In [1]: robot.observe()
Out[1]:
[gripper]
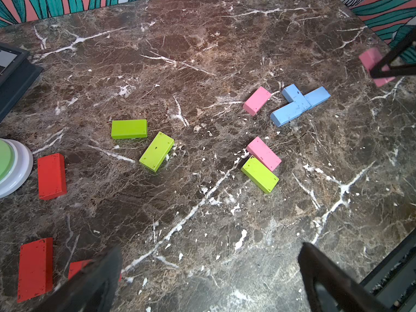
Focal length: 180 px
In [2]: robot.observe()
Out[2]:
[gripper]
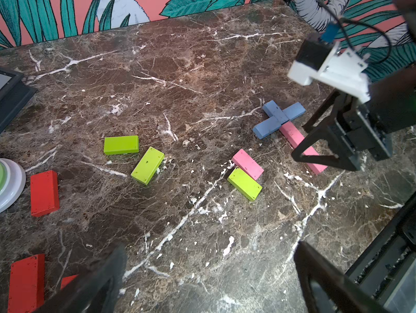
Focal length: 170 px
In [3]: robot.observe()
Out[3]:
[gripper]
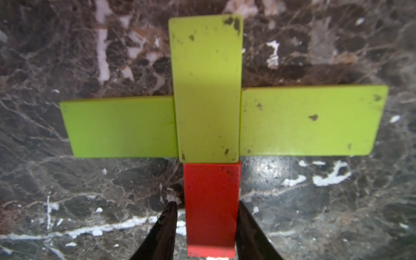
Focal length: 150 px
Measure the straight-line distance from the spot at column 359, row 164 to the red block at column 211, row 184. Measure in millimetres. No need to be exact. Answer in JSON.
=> {"value_mm": 87}
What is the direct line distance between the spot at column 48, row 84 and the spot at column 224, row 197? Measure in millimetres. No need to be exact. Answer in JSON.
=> {"value_mm": 114}
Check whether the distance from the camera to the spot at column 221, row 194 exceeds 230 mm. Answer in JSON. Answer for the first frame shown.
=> {"value": true}
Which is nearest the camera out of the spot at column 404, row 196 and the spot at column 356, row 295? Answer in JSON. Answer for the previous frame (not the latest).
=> {"value": "spot at column 356, row 295"}
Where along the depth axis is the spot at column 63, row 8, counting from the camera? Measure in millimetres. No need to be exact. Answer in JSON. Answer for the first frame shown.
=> {"value_mm": 428}
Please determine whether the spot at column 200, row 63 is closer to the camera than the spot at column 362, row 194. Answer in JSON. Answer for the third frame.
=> {"value": true}
